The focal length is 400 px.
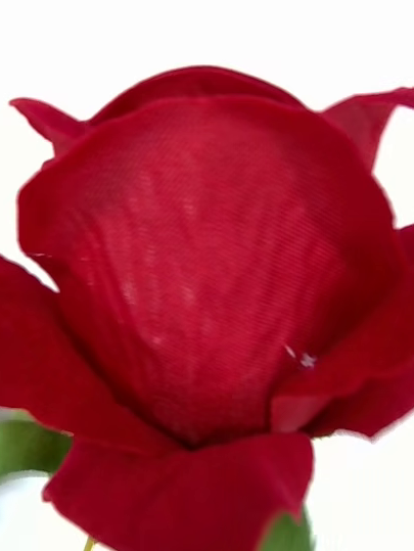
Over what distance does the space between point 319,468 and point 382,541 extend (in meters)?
0.034

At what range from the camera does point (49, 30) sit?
0.580ft

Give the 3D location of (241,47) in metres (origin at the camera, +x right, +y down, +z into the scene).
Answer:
(0.015, -0.096, 0.169)

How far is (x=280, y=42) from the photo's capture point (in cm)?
16.7

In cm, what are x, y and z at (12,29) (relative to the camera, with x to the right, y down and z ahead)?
(-8.9, -11.3, 17.8)

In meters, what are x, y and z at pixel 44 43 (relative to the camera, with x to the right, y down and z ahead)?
(-0.073, -0.105, 0.176)

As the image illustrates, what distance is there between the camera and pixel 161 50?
0.172m

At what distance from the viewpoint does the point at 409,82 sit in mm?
162

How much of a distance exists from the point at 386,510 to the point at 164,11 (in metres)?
0.221

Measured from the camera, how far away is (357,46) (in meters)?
0.164

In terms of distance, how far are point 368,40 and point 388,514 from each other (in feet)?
0.610

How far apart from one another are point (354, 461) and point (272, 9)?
0.185 m

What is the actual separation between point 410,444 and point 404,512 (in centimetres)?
2.5

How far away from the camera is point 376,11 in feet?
0.539

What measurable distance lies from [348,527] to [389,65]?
0.182 meters

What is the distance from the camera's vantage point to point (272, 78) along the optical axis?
0.167 metres

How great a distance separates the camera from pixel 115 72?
17.3cm

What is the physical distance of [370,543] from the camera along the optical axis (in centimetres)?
15.1
